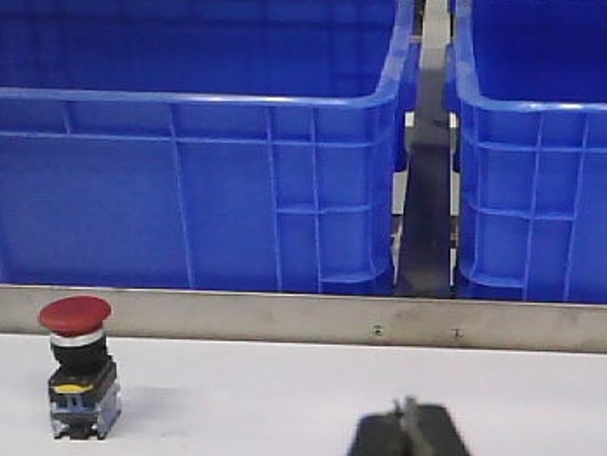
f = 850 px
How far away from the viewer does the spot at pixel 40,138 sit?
23.2 inches
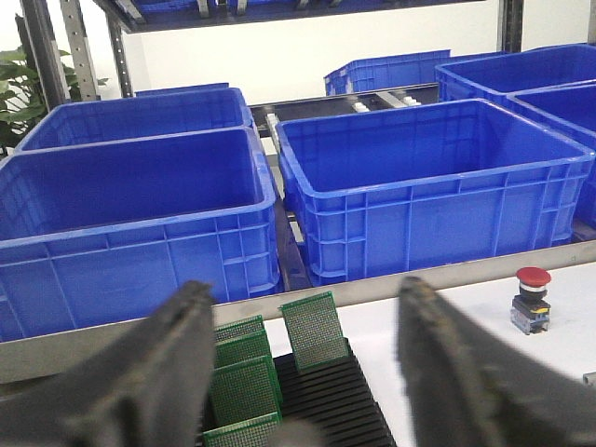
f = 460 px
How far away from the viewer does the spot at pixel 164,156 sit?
33.3 inches
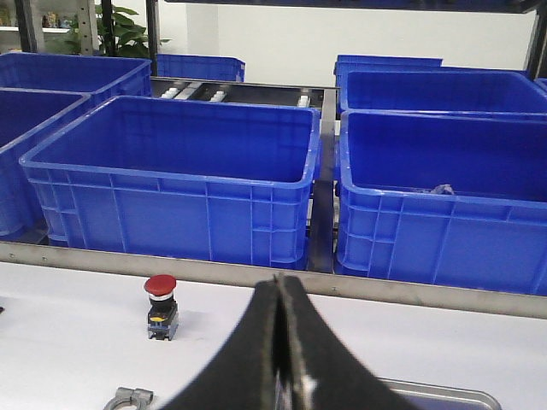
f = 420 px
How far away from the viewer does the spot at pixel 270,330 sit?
3.4 inches
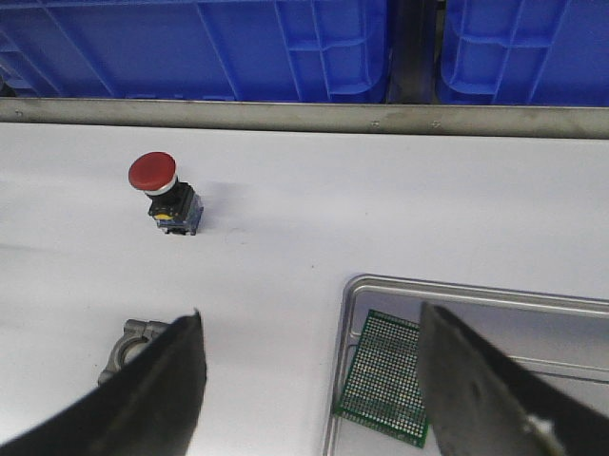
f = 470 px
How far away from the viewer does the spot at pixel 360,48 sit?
15.3 inches
